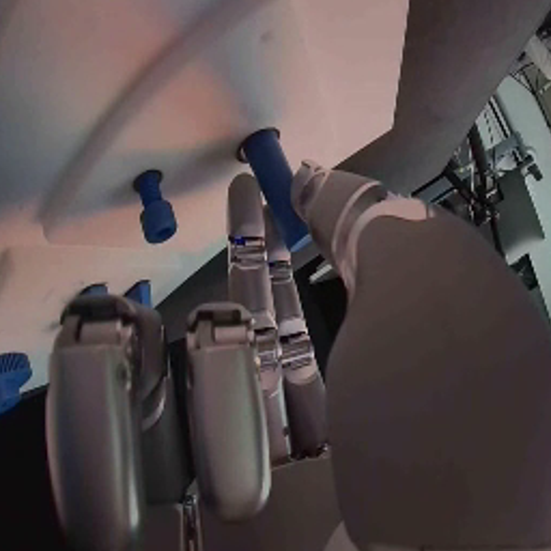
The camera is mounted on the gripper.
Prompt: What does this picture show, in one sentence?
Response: A grey robot hand is reaching for a blue cylindrical part that sticks out of a pale panel.

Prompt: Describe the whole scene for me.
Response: A grey metallic robot hand with jointed fingers reaches toward a pale, light-coloured panel that has blue cylindrical parts sticking out of it. The thumb and a fingertip are at one of the blue cylinders, and more blue parts are visible to the left. Dark equipment and cables show in the background at the right.

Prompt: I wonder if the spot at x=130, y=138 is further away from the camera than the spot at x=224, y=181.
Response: Nope.

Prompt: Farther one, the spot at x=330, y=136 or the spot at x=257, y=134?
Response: The spot at x=330, y=136.

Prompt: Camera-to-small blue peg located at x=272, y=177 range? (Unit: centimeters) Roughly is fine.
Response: 13 cm.

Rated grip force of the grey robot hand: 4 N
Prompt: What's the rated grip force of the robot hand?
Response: The robot hand's rated grip force is 4 N.

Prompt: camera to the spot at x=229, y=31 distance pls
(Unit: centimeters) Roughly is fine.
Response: 8 cm.

